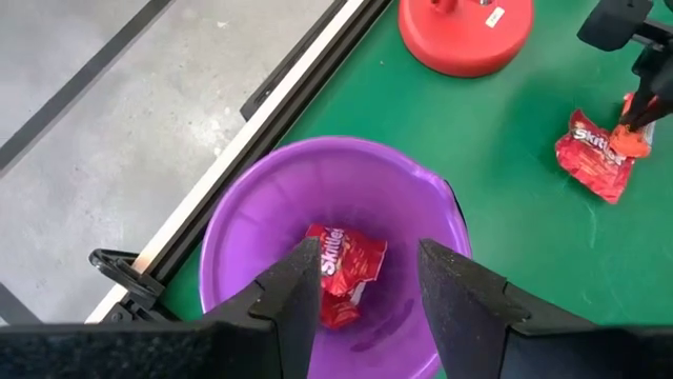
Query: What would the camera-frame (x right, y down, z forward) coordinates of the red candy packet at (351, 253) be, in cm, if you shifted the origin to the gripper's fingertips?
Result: (0.1, 3.4, 18.9)
